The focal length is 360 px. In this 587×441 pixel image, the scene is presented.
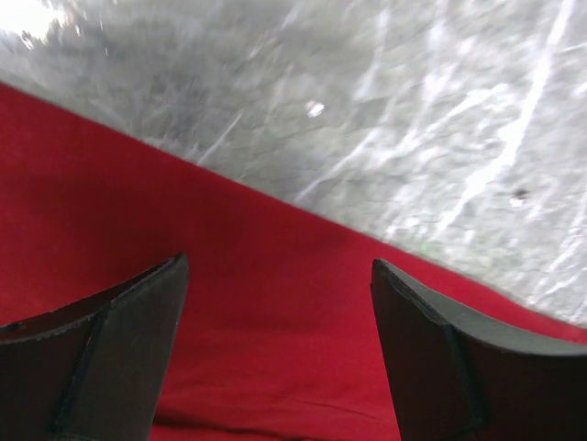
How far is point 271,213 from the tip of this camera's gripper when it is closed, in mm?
29

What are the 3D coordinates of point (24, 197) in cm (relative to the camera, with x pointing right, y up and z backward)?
(-9.4, 0.9, -12.4)

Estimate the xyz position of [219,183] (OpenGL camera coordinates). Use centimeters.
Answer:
(-3.1, 1.7, -15.3)

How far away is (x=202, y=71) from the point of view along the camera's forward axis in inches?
5.28

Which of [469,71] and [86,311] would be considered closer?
[86,311]

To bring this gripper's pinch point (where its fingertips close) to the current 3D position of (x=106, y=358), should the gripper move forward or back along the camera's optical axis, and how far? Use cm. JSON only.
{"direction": "back", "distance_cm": 6.3}

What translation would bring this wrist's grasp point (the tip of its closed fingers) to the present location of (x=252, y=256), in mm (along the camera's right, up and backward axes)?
(-13, 2, -21)

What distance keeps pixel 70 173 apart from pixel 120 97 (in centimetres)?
3.2

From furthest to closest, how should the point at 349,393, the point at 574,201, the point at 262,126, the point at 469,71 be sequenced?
the point at 574,201 → the point at 349,393 → the point at 469,71 → the point at 262,126

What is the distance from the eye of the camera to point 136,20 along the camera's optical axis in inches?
4.71

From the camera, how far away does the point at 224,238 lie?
0.530ft

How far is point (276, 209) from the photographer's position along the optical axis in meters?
0.169

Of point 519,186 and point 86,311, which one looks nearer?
point 86,311

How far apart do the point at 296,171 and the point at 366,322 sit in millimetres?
108

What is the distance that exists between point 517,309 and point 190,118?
30.6 cm

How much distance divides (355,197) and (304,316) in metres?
0.070

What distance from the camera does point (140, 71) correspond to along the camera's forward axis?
126 millimetres

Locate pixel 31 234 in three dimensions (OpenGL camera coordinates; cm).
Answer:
(-9.5, -0.4, -12.9)

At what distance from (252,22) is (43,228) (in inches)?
4.29

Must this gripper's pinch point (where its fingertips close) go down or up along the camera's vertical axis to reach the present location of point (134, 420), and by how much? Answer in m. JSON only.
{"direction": "down", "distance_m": 0.039}

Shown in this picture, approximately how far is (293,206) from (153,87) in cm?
7.8

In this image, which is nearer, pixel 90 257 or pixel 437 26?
pixel 90 257

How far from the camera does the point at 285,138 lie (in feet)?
0.519

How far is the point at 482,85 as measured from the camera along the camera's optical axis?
0.197 metres

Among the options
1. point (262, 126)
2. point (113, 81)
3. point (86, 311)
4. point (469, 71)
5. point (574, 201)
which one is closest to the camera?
point (86, 311)

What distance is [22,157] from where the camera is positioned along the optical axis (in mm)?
120

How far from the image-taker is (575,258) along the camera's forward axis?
0.320 metres
